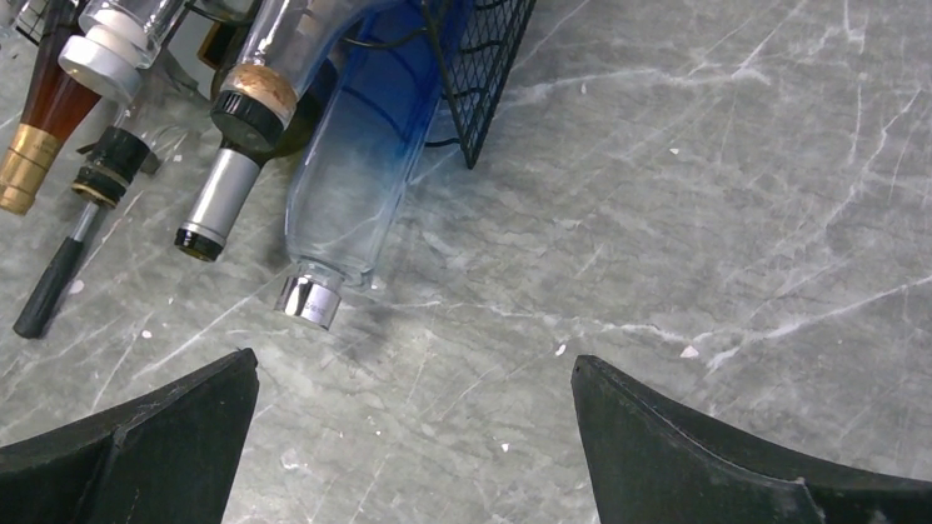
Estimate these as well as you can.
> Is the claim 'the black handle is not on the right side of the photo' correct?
Yes
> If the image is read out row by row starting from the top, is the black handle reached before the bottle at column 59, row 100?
No
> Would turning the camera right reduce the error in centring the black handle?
No
